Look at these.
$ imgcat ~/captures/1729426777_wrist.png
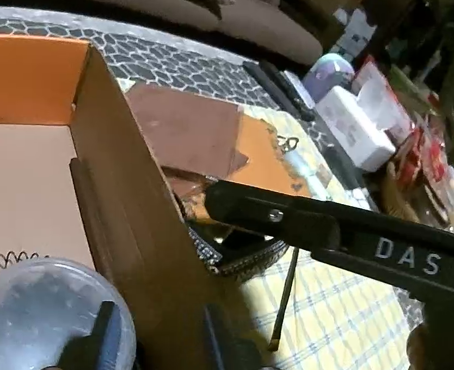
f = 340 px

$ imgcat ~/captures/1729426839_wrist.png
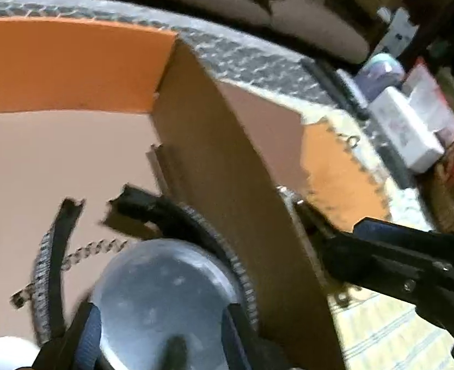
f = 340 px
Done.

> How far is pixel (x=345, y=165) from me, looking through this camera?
0.398 metres
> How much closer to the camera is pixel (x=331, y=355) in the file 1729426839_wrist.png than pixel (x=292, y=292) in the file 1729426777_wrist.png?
0.179 metres
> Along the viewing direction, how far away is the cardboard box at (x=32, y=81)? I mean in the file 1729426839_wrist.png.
0.240 metres
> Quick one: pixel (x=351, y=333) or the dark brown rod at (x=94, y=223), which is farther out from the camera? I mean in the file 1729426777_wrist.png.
pixel (x=351, y=333)
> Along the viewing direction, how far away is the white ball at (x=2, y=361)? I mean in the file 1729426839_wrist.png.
0.124 metres
